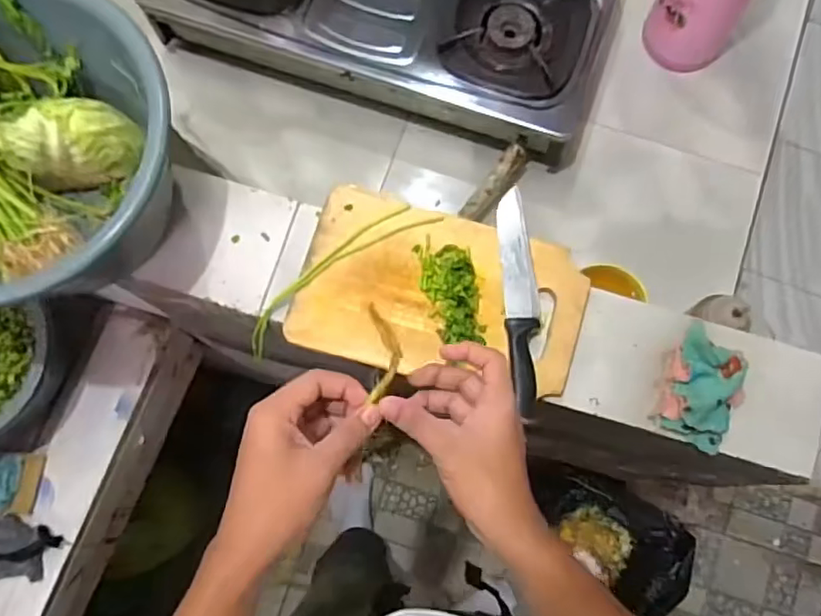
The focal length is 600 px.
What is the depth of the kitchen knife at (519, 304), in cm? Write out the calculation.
Edges: (510, 188), (532, 419)
Real span parallel to the image plane ≈ 24.1 cm
Span in the image = √((532 - 510)² + (419 - 188)²) = 232 px
Depth = focal length × real span / span in the image = 600 × 24.1 / 232 = 62.3 cm
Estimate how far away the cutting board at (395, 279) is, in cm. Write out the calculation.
Edges: (308, 261), (578, 339)
Real span parallel to the image plane ≈ 29.8 cm
Span in the image = √((578 - 308)² + (339 - 261)²) = 281 px
Depth = focal length × real span / span in the image = 600 × 29.8 / 281 = 63.6 cm
